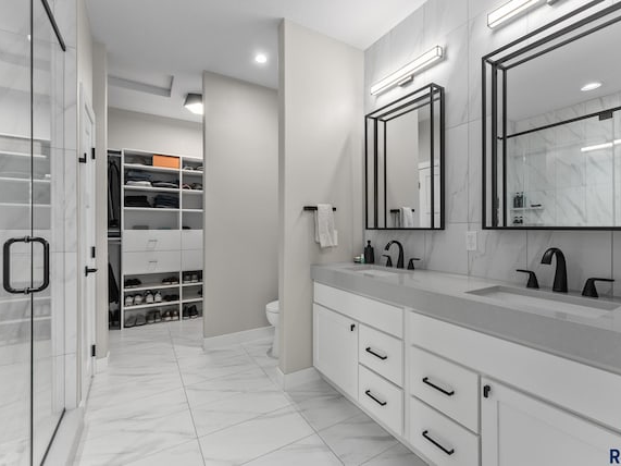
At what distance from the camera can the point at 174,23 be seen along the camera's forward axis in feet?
8.18

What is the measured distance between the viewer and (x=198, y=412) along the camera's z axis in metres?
2.07

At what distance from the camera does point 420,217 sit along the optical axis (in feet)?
7.39

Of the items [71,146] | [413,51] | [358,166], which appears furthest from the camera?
[358,166]

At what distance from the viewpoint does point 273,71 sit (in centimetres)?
323

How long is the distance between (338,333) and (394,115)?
1.72 m

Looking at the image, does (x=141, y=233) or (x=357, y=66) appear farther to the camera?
(x=141, y=233)

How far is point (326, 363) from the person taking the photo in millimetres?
2278

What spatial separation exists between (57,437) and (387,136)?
2.89 metres

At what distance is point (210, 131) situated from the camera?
316 cm

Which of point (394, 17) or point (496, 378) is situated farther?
point (394, 17)

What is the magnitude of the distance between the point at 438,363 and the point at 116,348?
3.13 meters

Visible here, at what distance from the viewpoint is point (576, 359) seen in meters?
0.97

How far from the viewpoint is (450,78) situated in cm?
206

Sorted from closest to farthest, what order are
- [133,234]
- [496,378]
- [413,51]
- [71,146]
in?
1. [496,378]
2. [71,146]
3. [413,51]
4. [133,234]

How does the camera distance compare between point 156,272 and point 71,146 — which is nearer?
point 71,146

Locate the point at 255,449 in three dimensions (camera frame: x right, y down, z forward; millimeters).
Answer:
(-303, 1177, 1714)

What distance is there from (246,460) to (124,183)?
11.7ft

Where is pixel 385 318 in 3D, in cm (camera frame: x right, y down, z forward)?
(41, 47, 173)

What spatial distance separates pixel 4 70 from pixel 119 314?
3303mm

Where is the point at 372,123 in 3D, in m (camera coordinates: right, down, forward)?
(0.53, -0.93, 2.68)

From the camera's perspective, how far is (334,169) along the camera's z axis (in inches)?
103

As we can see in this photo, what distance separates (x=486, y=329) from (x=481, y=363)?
0.45 feet
